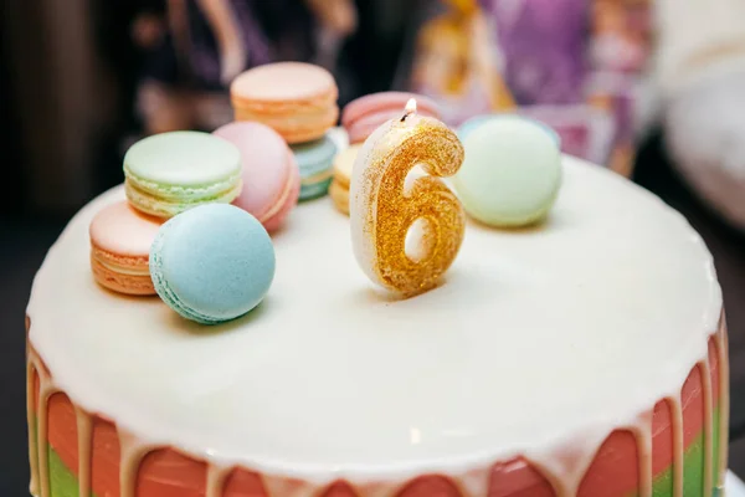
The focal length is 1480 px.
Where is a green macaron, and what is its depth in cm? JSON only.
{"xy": [181, 173], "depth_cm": 52.1}
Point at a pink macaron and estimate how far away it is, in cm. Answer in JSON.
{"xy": [265, 172], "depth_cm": 55.2}
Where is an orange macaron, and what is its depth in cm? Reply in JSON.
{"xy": [287, 100], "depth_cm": 57.6}
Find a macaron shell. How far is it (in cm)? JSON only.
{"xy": [212, 264], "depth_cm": 49.7}
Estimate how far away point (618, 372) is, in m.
0.483
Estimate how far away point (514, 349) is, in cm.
49.4
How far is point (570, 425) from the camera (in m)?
0.460
